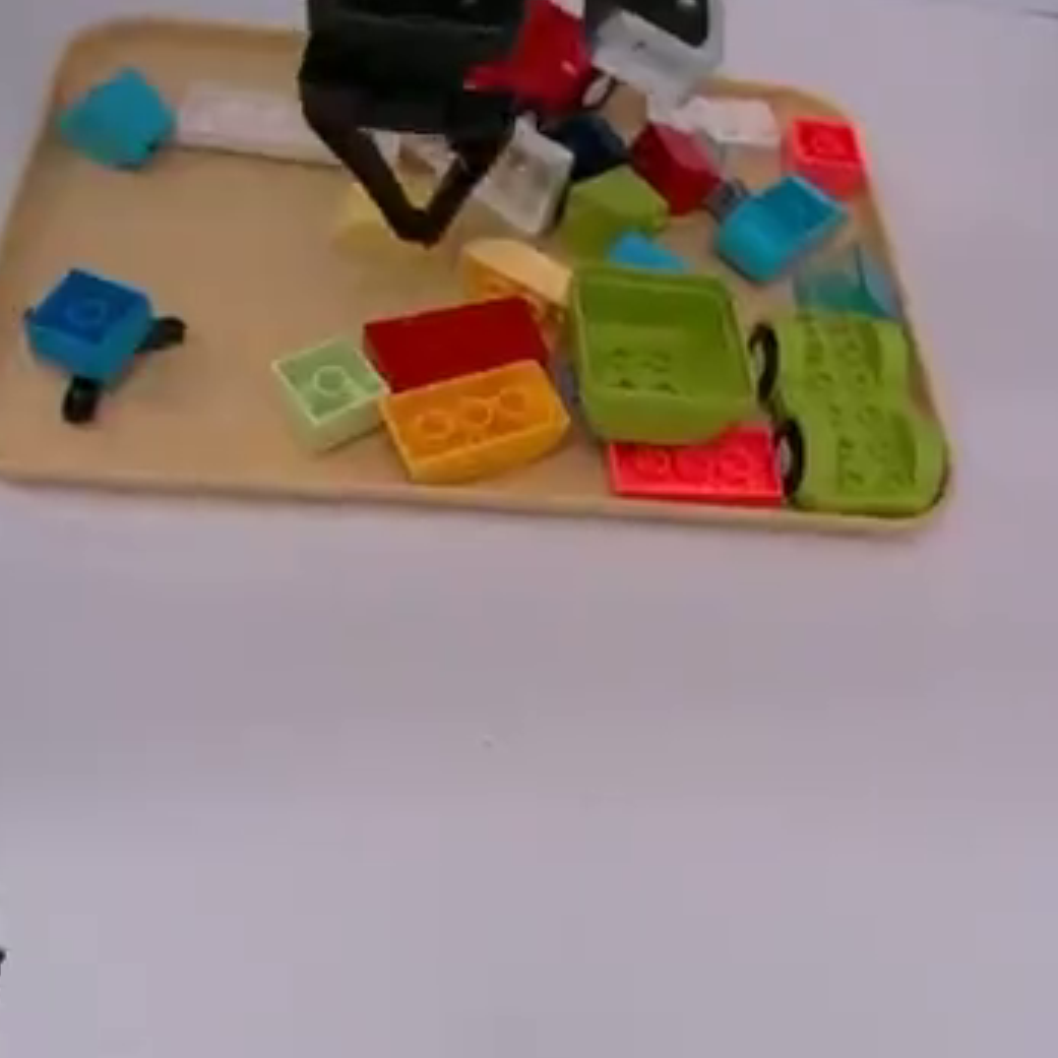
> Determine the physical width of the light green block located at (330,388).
0.036 m.
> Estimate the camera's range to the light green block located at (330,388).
0.438 m.
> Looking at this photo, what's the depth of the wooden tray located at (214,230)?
0.501 m.
